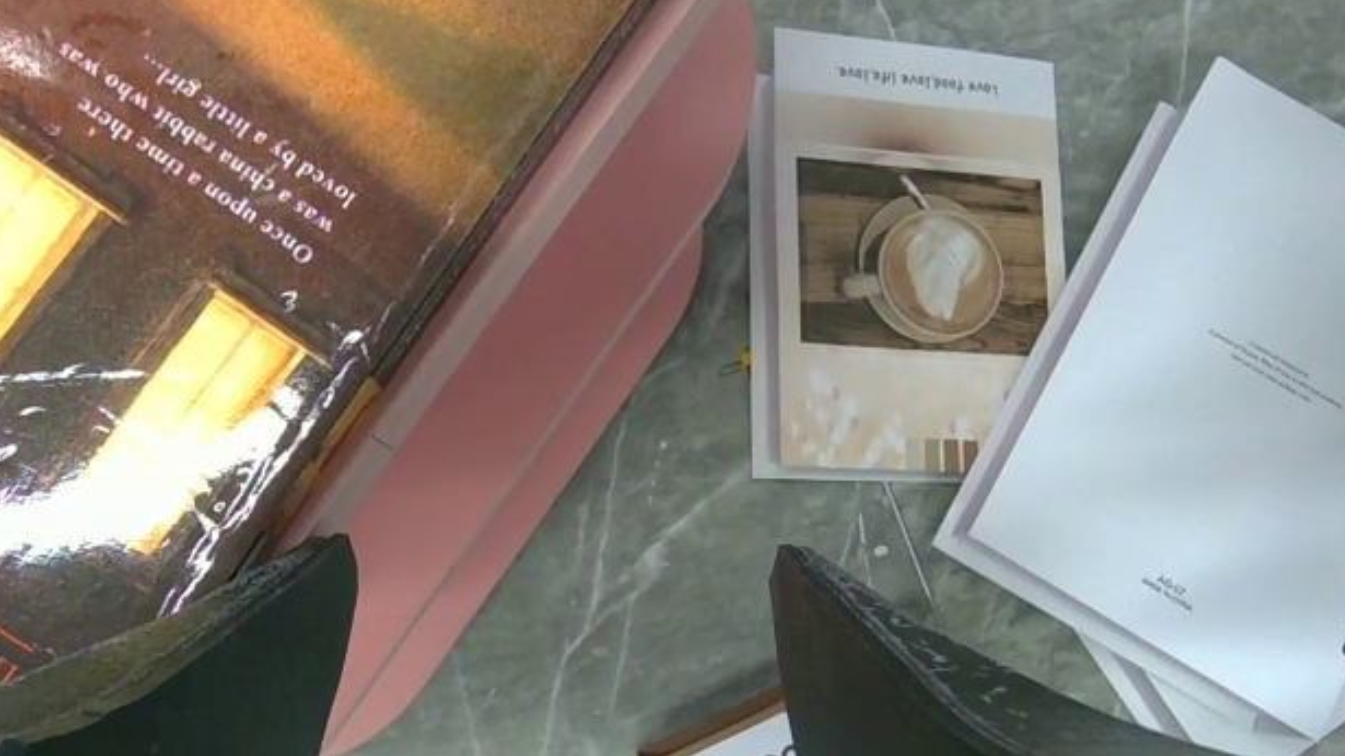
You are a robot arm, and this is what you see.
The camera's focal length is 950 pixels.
Prompt: Determine the length of the coffee-photo book at (x=910, y=213). Give it in meters. Format: JSON
Response: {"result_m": 0.222}

Prompt: Give the 3D distance separating the plain white book at (x=1245, y=411) and the coffee-photo book at (x=910, y=213). Give it in meters. Format: JSON
Response: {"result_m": 0.176}

